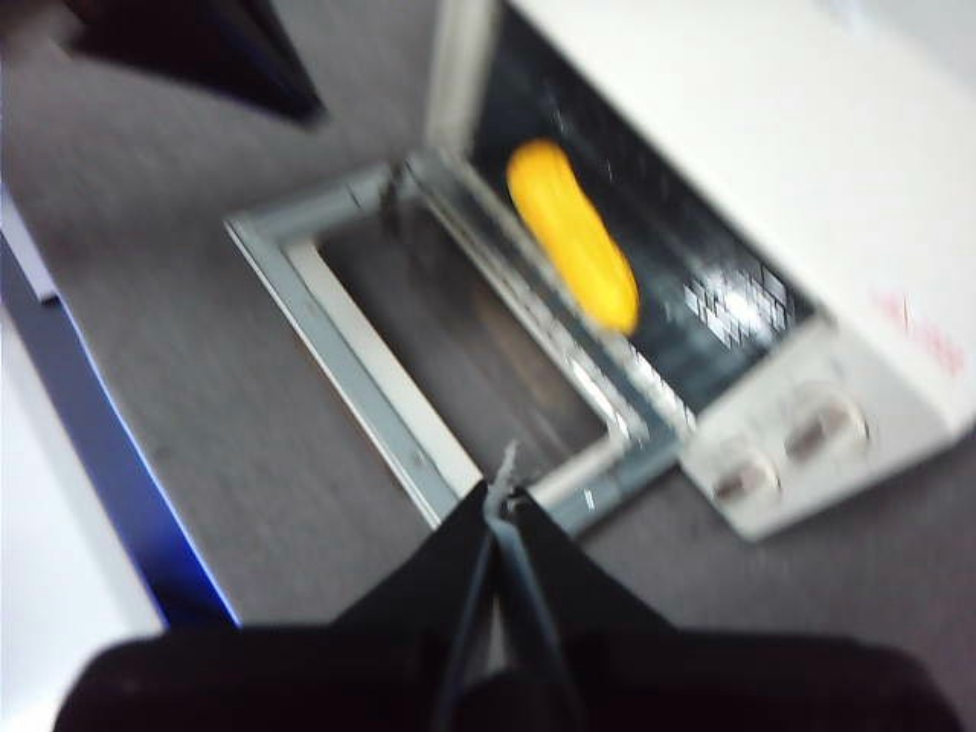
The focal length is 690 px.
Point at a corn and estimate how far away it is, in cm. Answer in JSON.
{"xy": [575, 235], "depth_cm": 41.4}
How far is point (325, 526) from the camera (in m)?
0.411
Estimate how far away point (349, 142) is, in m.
0.559
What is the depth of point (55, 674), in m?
0.348
